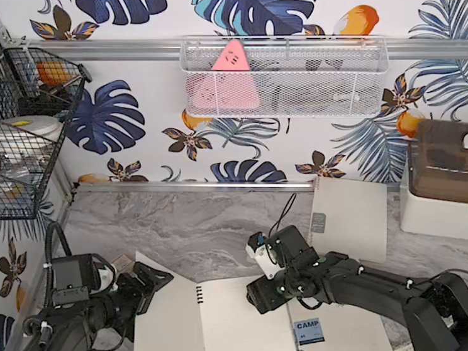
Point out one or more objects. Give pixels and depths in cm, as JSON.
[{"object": "pink triangle ruler", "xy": [231, 86], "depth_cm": 88.7}]
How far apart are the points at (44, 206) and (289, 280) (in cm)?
70.7
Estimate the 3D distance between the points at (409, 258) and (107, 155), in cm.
79.8
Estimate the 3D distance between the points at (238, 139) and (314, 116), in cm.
28.4
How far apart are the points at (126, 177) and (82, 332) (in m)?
0.720
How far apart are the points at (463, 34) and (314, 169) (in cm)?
46.8
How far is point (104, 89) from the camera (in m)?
1.048
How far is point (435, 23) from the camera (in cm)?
92.5
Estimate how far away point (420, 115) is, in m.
1.105
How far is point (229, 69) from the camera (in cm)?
92.1
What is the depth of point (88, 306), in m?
0.677
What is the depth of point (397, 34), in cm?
93.9
